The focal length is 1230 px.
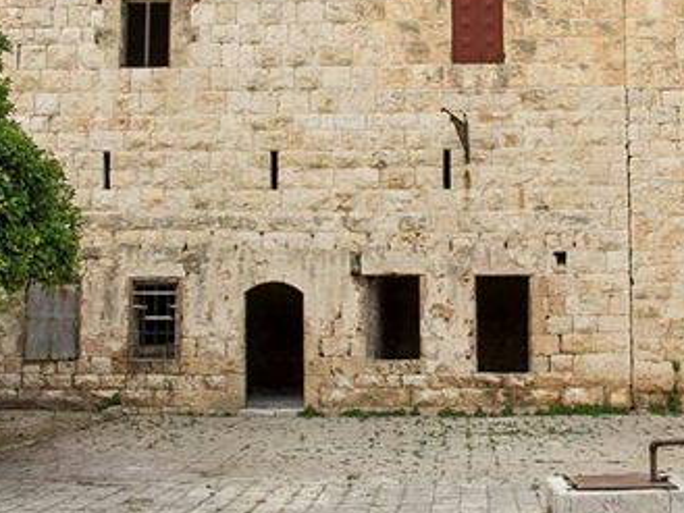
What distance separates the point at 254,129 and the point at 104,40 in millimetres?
2515

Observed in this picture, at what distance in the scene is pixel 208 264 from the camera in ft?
55.9

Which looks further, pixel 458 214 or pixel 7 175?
pixel 458 214

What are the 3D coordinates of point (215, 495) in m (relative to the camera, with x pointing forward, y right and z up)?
(10.40, -1.02, -1.95)

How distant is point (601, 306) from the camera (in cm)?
1633

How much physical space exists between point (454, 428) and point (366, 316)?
248cm

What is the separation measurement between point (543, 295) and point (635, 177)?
2.03 metres

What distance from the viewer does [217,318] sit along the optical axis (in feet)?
55.8

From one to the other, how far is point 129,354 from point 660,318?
23.6 ft

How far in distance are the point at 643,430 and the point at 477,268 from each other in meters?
3.39

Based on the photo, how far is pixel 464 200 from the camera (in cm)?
1660

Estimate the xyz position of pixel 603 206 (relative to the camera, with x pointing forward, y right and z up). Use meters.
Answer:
(16.37, 3.54, 0.67)

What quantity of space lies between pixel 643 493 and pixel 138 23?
1230cm

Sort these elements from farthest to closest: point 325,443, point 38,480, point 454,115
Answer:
1. point 454,115
2. point 325,443
3. point 38,480

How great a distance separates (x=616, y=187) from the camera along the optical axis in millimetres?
16367

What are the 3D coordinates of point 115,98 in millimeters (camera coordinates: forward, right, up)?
(17310, -3139, 2212)

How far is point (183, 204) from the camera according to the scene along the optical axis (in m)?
17.1

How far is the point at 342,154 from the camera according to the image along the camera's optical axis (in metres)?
16.8

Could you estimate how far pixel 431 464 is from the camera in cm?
1208

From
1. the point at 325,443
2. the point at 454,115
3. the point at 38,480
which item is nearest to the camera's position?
the point at 38,480

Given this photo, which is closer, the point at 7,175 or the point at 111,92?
the point at 7,175

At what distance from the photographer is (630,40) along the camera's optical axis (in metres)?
16.4
